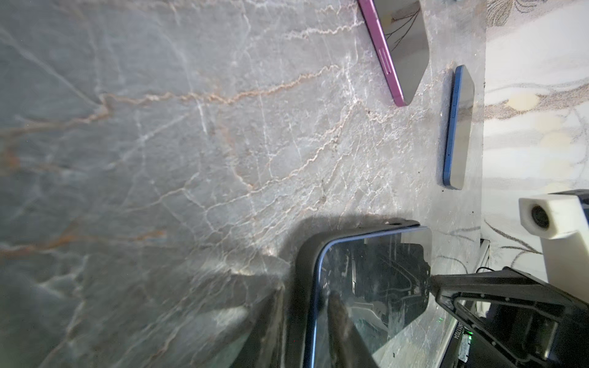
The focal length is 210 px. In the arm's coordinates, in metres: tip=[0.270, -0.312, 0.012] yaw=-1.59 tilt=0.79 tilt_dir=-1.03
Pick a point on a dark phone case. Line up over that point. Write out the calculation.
Dark phone case: pixel (309, 252)
Spot straight below the gripper: (299, 300)
Gap right in the image ≈ 0.009 m
Gap up in the image ≈ 0.017 m
Image right, in the arm's axes = (cos(yaw), sin(yaw)) = (cos(-1.59), sin(-1.59)) = (-0.019, -1.000)
Image up, in the arm's axes = (-sin(yaw), cos(yaw)) = (1.000, -0.019)
Move = gap right · image right + gap up · image up = 0.009 · (-0.019, -1.000) + 0.017 · (1.000, -0.019) = (0.017, -0.009) m
Target = tip + move = (0.270, -0.312) + (0.017, -0.009) = (0.287, -0.321) m
Distance to move = √(0.017² + (-0.009)²) = 0.019 m
Lined up to begin with (within 0.02 m)? 0.019 < 0.02, so yes
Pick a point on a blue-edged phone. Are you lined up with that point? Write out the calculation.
Blue-edged phone: pixel (463, 91)
Spot straight below the gripper: (299, 300)
Gap right in the image ≈ 0.280 m
Gap up in the image ≈ 0.145 m
Image right, in the arm's axes = (cos(yaw), sin(yaw)) = (cos(-1.59), sin(-1.59)) = (-0.019, -1.000)
Image up, in the arm's axes = (-sin(yaw), cos(yaw)) = (1.000, -0.019)
Move = gap right · image right + gap up · image up = 0.280 · (-0.019, -1.000) + 0.145 · (1.000, -0.019) = (0.140, -0.283) m
Target = tip + move = (0.270, -0.312) + (0.140, -0.283) = (0.410, -0.595) m
Distance to move = √(0.140² + (-0.283)²) = 0.316 m
Lined up (within 0.02 m)? 0.316 ≥ 0.02, so no
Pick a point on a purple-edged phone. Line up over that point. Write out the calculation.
Purple-edged phone: pixel (393, 18)
Spot straight below the gripper: (299, 300)
Gap right in the image ≈ 0.088 m
Gap up in the image ≈ 0.151 m
Image right, in the arm's axes = (cos(yaw), sin(yaw)) = (cos(-1.59), sin(-1.59)) = (-0.019, -1.000)
Image up, in the arm's axes = (-sin(yaw), cos(yaw)) = (1.000, -0.019)
Move = gap right · image right + gap up · image up = 0.088 · (-0.019, -1.000) + 0.151 · (1.000, -0.019) = (0.149, -0.091) m
Target = tip + move = (0.270, -0.312) + (0.149, -0.091) = (0.419, -0.403) m
Distance to move = √(0.149² + (-0.091)²) = 0.175 m
Lined up to begin with (within 0.02 m)? 0.175 ≥ 0.02, so no
